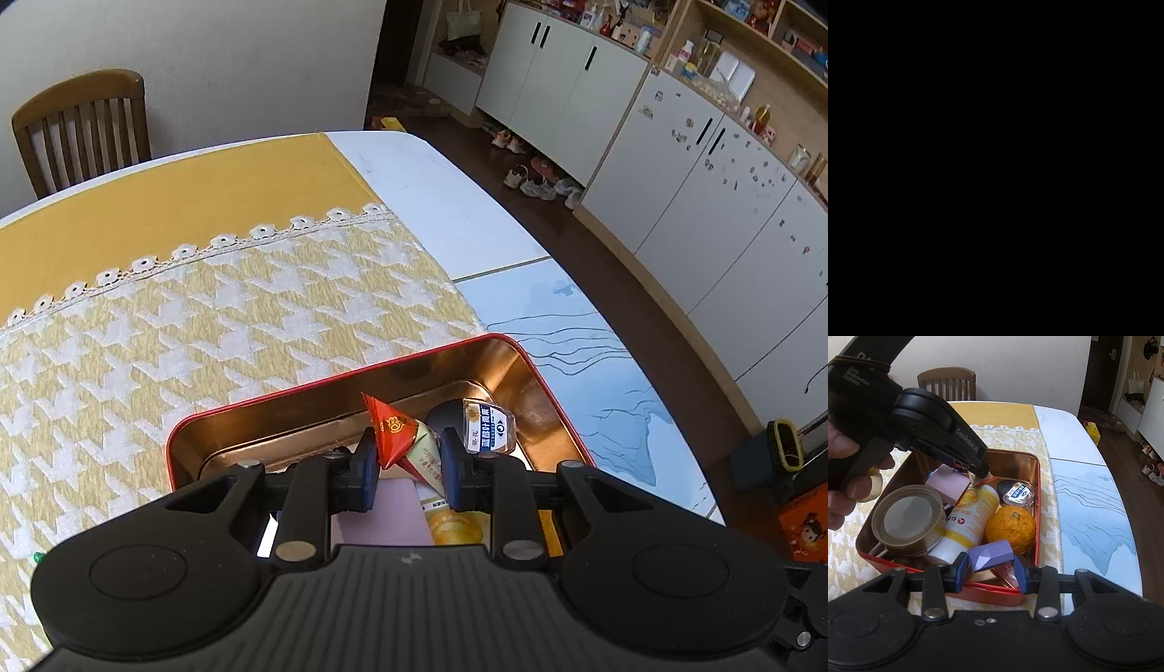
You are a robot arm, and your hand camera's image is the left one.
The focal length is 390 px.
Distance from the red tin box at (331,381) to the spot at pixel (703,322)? Roughly 1.858 m.
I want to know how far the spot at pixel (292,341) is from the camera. 0.247 m.
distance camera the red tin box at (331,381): 0.169 m from the camera.
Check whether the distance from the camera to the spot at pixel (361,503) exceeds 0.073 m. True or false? True
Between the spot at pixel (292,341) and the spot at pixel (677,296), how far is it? My estimate is 1.836 m.
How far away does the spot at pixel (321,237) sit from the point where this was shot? Looks like 0.308 m.
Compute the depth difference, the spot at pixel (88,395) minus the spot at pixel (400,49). Estimated -2.073 m.
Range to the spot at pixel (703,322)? The spot at pixel (703,322) sits about 1.403 m away.
